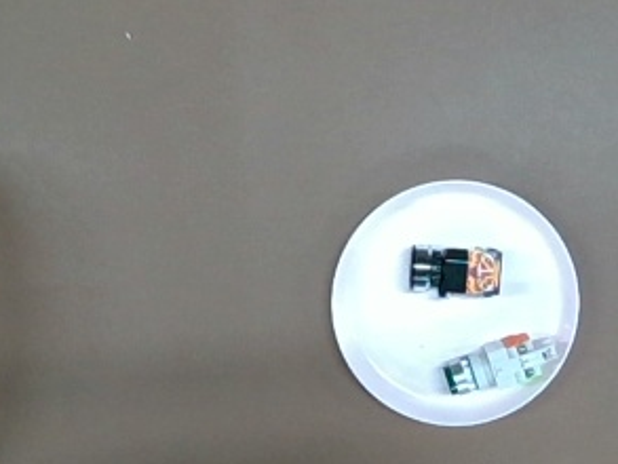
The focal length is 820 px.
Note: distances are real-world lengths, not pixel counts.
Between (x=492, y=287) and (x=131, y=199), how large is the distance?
0.28m

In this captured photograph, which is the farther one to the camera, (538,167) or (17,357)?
(17,357)

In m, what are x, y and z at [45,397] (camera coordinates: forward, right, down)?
(0.663, -0.209, 0.133)

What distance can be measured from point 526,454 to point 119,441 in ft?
1.06

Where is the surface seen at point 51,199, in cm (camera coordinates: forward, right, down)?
(66.0, -19.9, -2.4)

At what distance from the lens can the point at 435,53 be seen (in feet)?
2.03

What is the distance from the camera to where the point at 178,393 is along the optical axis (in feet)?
2.13

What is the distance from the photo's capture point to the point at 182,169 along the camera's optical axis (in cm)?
64.5

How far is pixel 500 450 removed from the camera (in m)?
0.61

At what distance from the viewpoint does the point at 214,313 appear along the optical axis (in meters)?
0.64

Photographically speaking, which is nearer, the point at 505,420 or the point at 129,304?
the point at 505,420

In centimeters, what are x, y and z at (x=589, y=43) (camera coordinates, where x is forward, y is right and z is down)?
(60.2, 20.8, -14.0)

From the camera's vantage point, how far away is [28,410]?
0.67 m

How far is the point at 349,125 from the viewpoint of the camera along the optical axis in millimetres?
628

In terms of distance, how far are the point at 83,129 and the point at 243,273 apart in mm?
165

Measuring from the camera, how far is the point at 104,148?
0.65 metres

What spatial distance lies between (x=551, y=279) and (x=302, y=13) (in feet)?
0.90

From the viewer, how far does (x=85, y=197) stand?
65.6 cm

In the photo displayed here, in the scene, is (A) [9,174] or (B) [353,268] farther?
(A) [9,174]

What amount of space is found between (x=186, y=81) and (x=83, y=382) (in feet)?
0.82

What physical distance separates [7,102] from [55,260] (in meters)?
0.13
